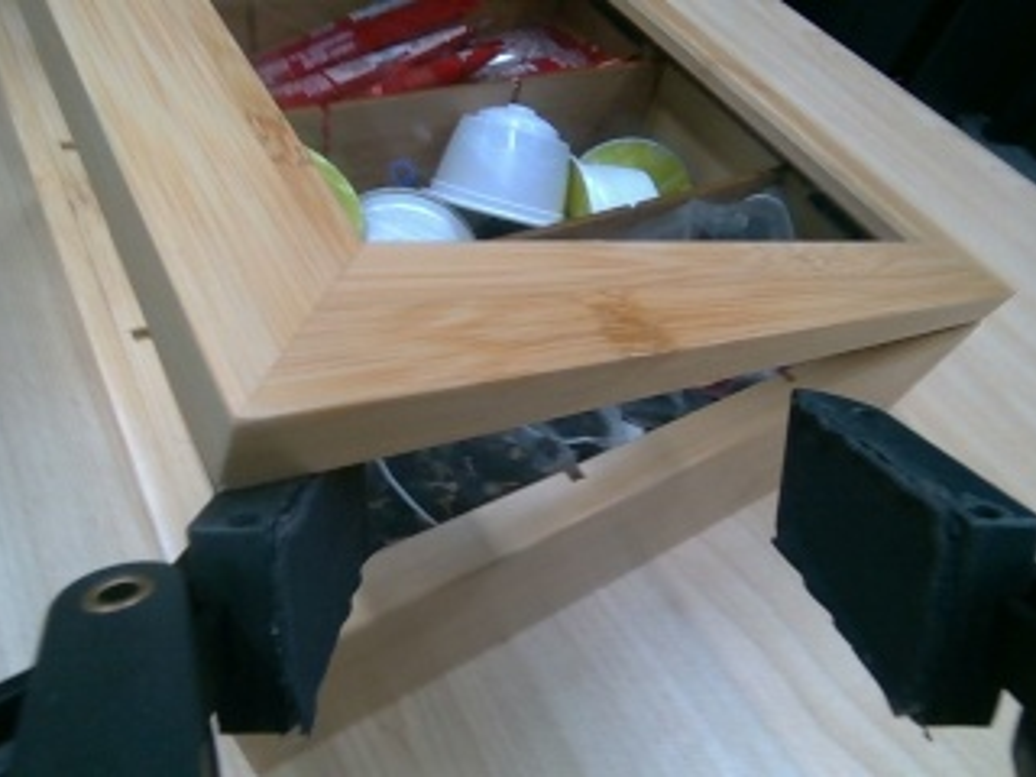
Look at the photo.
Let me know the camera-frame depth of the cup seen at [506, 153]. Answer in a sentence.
The estimated depth of the cup seen at [506, 153] from the camera is 22.0 cm.
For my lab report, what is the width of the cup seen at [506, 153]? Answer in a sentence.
The width across the cup seen at [506, 153] works out to 4.0 cm.
